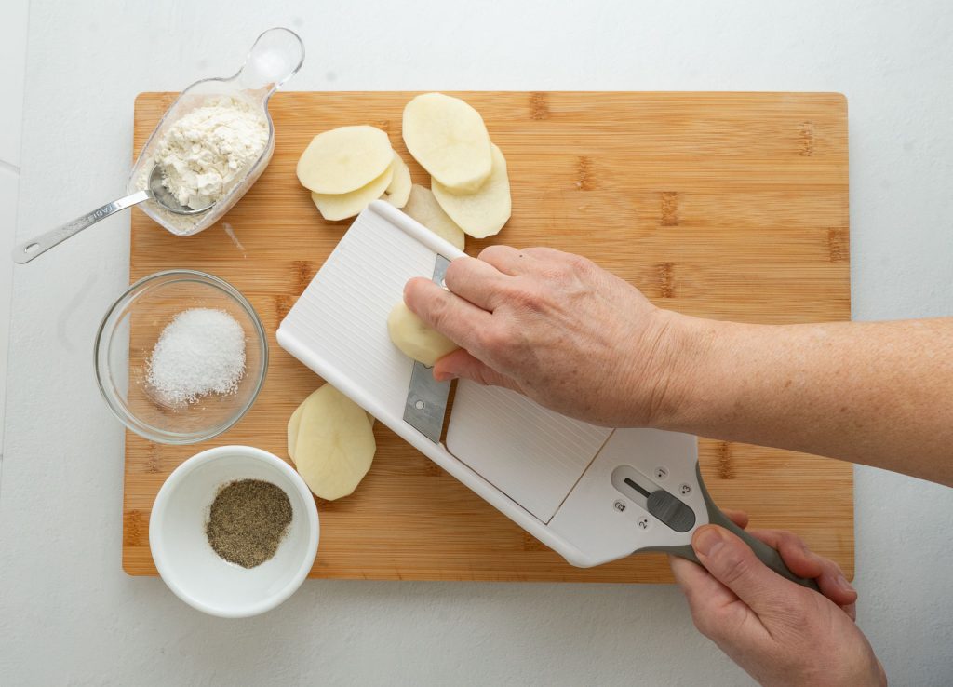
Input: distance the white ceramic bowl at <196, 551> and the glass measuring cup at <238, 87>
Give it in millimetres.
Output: 276
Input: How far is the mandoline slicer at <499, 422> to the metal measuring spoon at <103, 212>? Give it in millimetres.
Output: 259
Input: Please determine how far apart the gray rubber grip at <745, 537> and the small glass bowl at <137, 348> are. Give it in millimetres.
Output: 371
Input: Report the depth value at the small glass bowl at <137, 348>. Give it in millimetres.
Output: 605
